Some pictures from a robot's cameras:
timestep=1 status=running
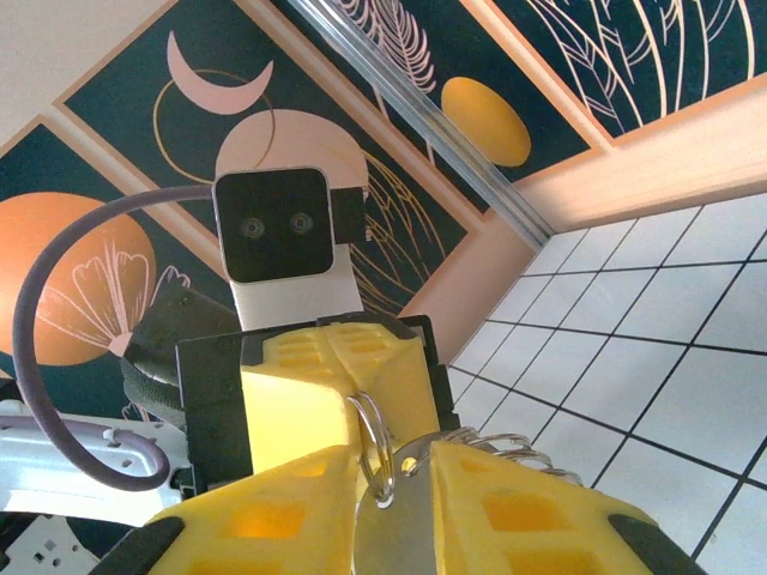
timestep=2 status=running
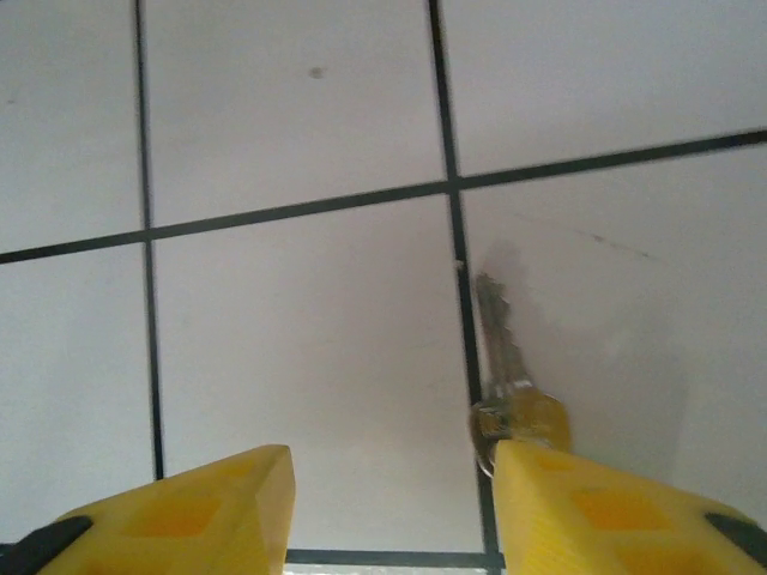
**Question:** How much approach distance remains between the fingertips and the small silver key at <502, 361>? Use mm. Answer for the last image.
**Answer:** 36mm.

